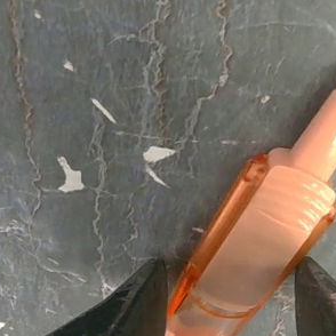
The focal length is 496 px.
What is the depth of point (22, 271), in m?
0.15
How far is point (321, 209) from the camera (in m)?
0.12
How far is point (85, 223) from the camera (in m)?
0.14
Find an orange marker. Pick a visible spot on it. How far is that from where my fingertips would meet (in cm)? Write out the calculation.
Where the fingertips would meet: at (229, 263), depth ≈ 14.9 cm
Orange marker: at (264, 234), depth ≈ 12.8 cm
Forward = object depth - fingertip depth = 12.8 - 14.9 = -2.1 cm
Right of the fingertips ≈ 0.9 cm
Down from the fingertips ≈ -1.0 cm
Total distance = sqrt(forward^2 + right^2 + down^2) = sqrt((-2.1)^2 + 0.9^2 + (-1.0)^2) = 2.5 cm
